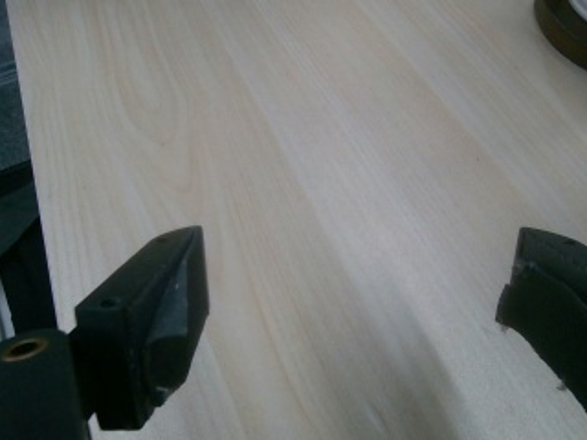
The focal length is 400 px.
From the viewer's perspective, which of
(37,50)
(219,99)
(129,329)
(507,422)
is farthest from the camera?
(37,50)

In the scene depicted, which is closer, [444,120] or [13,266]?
[444,120]

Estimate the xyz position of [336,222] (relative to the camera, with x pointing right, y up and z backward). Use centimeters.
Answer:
(1.8, -0.1, -16.5)

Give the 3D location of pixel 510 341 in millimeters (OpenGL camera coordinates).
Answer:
(77, -43, -135)

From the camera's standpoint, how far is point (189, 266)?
0.284 feet

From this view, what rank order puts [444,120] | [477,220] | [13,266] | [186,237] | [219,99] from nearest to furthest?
[186,237] < [477,220] < [444,120] < [219,99] < [13,266]

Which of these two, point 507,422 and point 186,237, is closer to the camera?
point 186,237

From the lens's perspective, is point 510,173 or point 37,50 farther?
point 37,50

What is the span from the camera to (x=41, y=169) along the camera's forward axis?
0.644 ft

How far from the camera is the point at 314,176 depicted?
0.177m

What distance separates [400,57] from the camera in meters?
0.207

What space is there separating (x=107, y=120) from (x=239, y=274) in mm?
112

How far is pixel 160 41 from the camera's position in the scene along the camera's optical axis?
9.14 inches

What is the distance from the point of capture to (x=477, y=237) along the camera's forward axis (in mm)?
155

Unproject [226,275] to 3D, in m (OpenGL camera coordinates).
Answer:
(-0.026, -0.022, -0.160)

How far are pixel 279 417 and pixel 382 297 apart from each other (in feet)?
0.180

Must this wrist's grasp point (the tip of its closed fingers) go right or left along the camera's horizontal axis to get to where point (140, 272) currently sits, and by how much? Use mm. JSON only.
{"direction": "left", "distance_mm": 45}

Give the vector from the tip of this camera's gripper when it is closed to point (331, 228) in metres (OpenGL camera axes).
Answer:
(-0.001, 0.003, -0.053)

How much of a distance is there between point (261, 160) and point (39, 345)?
13.1 cm

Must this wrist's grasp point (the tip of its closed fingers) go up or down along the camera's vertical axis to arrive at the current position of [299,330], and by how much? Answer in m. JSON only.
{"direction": "down", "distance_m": 0.034}

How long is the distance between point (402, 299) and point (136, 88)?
17.3cm

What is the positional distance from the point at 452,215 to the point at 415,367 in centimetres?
6.3

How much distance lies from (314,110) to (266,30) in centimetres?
6.8

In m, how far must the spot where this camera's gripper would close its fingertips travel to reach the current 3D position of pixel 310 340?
0.050

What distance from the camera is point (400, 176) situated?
0.565ft

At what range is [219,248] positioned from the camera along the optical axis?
0.166 m

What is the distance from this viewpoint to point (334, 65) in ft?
0.686
